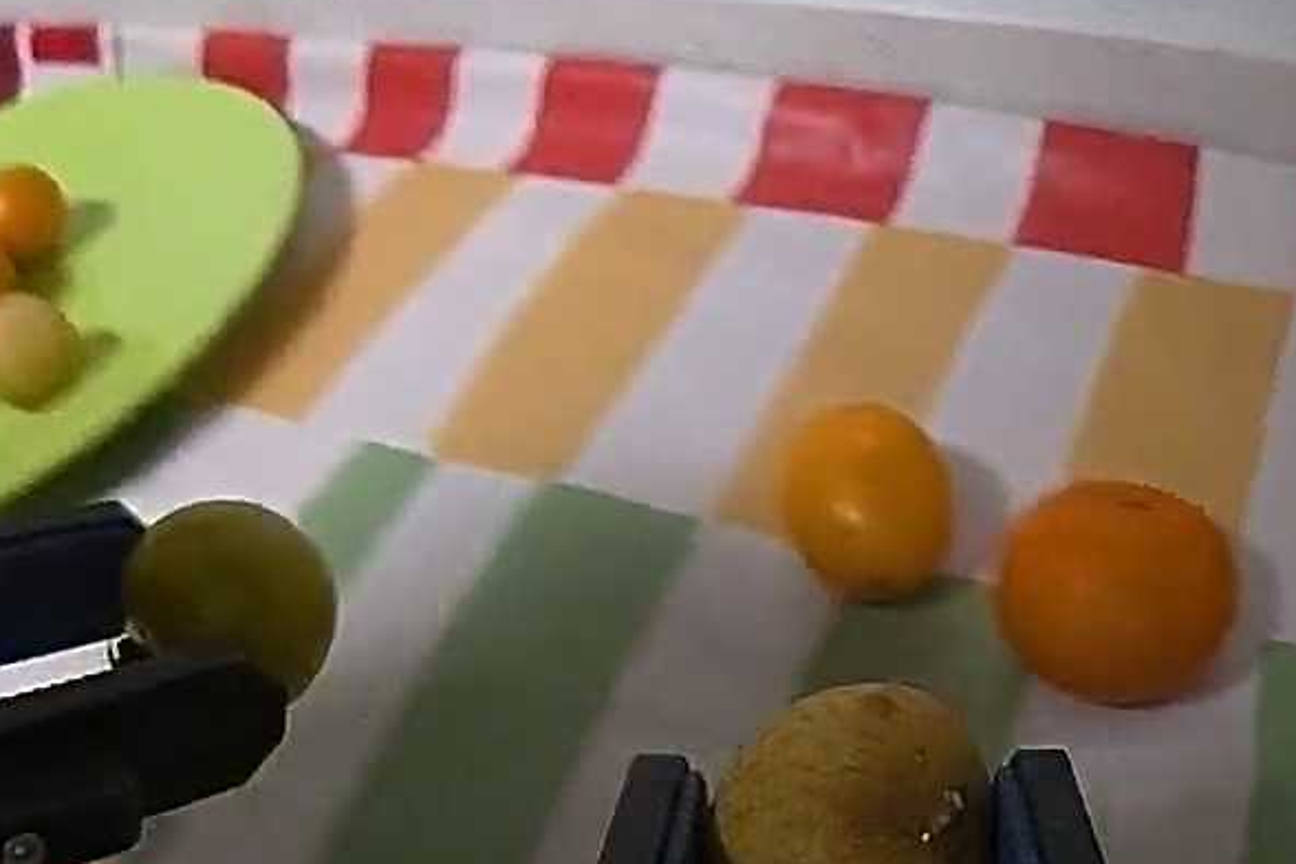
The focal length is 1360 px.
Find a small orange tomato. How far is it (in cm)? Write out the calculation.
Position in the image: (867, 501)
Opposite edges: (866, 402), (866, 602)
Span in the image = 602 - 402 = 200 px
Actual span ≈ 3.6 cm
Distance from the camera = focal length × actual span / span in the image = 1360 × 3.6 / 200 = 24.5 cm
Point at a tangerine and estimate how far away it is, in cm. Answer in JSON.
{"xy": [1120, 594], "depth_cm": 21.6}
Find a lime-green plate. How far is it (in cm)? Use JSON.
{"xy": [190, 181], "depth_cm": 36.0}
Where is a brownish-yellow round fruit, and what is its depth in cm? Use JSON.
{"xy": [845, 836], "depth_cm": 11.0}
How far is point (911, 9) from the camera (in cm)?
34.5
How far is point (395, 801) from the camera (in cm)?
22.0
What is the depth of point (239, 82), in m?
0.41
